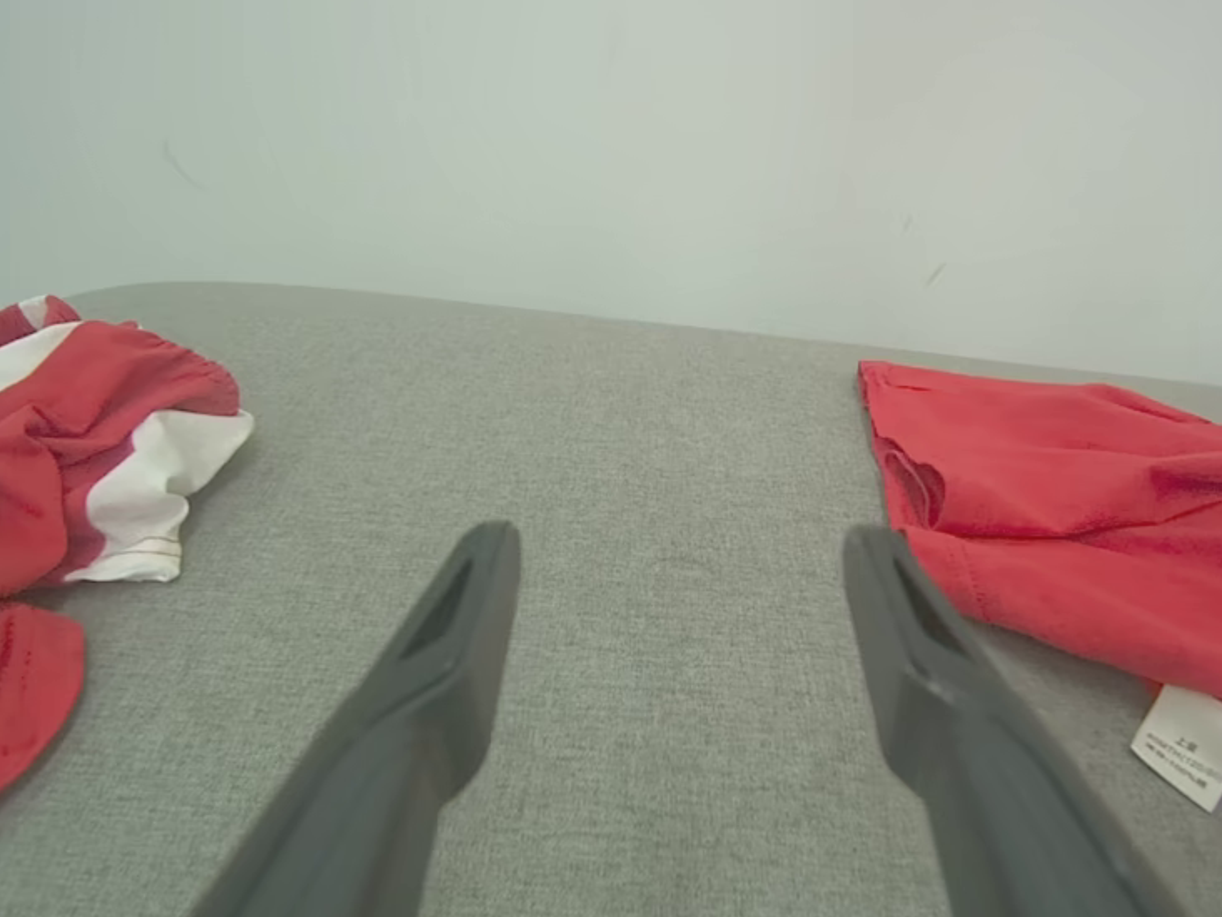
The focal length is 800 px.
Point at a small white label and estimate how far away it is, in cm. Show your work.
Position in the image: (1189, 737)
Edges: (1169, 781), (1216, 699)
Span in the image = sqrt((1216 - 1169)^2 + (781 - 699)^2) = 95 px
True span: about 2.7 cm
Distance from the camera = focal length * true span / span in the image = 800 * 2.7 / 95 = 22.7 cm
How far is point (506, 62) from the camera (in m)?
0.562
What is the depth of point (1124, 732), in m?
0.232
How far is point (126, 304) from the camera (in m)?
0.454
